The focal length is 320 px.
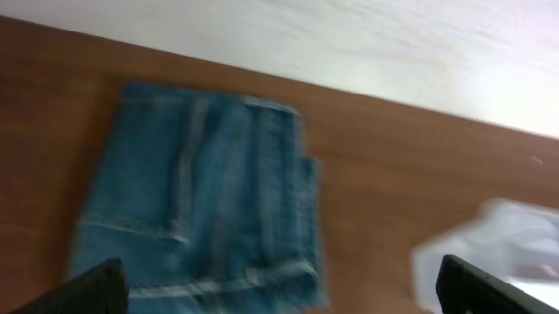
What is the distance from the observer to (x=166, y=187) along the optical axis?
299 mm

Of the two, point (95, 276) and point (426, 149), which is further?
point (426, 149)

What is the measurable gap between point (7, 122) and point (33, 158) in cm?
5.3

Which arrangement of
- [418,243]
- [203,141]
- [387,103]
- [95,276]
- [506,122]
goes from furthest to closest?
1. [506,122]
2. [387,103]
3. [418,243]
4. [203,141]
5. [95,276]

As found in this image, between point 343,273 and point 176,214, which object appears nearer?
point 176,214

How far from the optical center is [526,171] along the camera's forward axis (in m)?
0.495

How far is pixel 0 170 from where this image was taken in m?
0.322

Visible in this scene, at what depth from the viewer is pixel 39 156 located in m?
0.336

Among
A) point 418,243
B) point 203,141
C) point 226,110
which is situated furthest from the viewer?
point 418,243

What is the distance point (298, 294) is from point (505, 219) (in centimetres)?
34.9

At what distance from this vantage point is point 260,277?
0.270 meters

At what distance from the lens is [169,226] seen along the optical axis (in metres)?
0.285

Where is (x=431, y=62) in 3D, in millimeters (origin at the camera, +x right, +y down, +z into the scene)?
(201, -125, 420)

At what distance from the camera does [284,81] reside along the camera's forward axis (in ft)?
1.502

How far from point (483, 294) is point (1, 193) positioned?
0.400m

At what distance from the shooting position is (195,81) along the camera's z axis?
0.423 meters

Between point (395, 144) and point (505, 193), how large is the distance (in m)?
0.184

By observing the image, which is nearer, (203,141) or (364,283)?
(203,141)

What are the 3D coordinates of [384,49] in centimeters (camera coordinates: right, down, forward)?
(13.5, -13.7, 40.7)

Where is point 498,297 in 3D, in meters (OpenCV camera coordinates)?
(0.048, 0.031, 0.068)

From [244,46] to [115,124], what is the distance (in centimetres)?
18.8

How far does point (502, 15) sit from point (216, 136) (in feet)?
1.124

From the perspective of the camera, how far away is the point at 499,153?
49.9 cm
